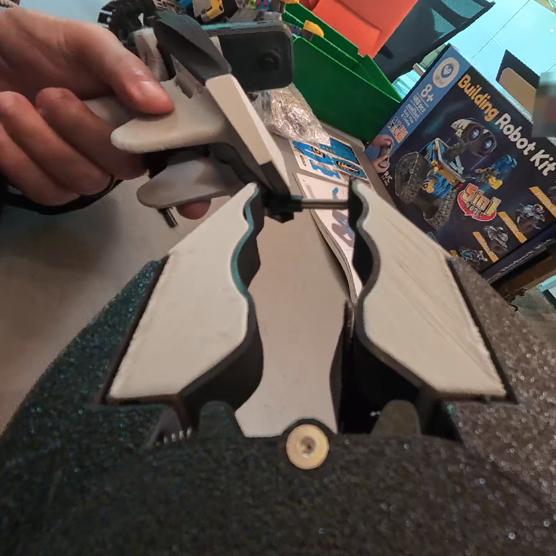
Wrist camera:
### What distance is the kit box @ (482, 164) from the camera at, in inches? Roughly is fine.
17in, roughly.

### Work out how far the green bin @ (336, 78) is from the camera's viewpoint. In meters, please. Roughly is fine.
Depth: 0.51m.

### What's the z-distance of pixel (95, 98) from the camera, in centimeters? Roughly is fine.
The depth is 18cm.

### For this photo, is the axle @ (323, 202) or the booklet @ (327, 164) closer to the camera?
The axle is nearer.

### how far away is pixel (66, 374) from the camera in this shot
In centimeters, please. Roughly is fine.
Roughly 7cm from the viewpoint.

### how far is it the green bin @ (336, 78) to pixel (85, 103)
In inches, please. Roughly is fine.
18in or so.

